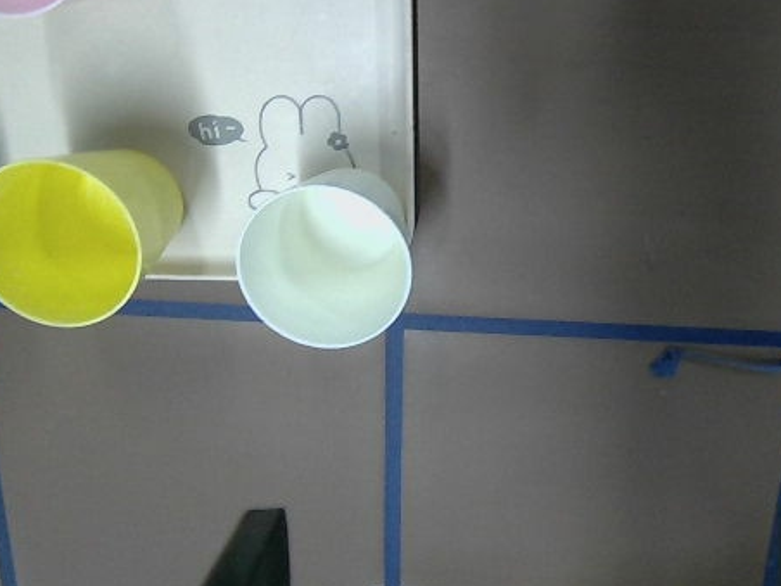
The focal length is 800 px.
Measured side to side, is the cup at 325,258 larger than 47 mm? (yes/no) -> Yes
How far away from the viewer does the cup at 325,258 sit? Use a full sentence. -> The cup at 325,258 has a depth from the camera of 17.2 in.
